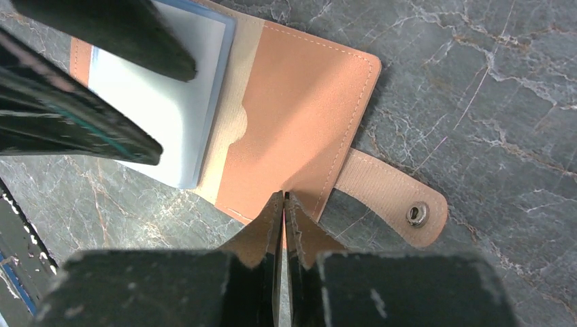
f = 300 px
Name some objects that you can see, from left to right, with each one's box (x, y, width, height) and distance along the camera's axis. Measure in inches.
1. tan leather wallet: [70, 0, 378, 247], 5.7 in
2. white plastic card case: [88, 0, 147, 189], 6.3 in

